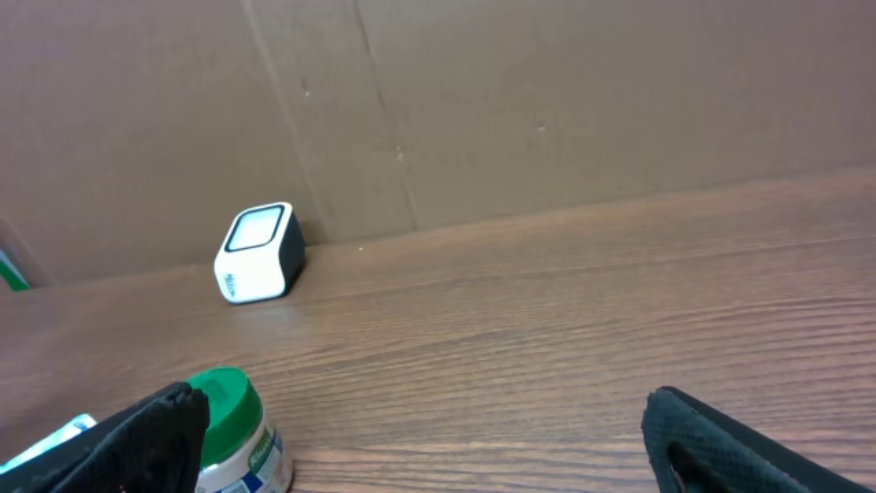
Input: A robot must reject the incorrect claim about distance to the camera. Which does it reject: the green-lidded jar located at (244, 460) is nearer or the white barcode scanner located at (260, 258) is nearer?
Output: the white barcode scanner is nearer
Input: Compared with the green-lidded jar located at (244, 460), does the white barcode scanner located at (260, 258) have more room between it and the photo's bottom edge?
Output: yes
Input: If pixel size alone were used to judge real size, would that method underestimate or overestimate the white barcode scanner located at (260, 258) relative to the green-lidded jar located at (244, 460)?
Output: underestimate
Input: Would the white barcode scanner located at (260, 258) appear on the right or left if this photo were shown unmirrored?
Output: left
